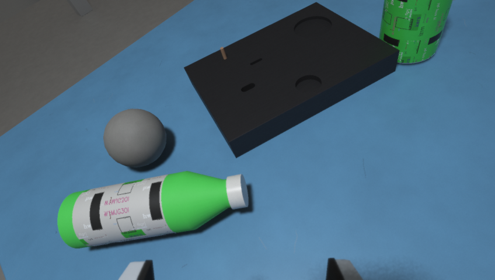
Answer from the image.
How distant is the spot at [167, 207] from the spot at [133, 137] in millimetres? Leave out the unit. 95
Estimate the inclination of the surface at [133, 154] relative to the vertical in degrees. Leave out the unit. 14
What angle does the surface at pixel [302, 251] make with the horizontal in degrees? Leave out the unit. 0
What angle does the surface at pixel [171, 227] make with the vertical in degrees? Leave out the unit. 11
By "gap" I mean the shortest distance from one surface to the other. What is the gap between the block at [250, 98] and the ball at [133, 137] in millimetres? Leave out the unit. 55
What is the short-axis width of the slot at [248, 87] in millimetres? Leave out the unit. 9
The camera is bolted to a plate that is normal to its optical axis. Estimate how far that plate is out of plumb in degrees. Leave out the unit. 50
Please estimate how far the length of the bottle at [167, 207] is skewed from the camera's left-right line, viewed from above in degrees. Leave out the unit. 4
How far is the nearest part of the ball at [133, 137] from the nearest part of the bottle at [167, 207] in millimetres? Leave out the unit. 27
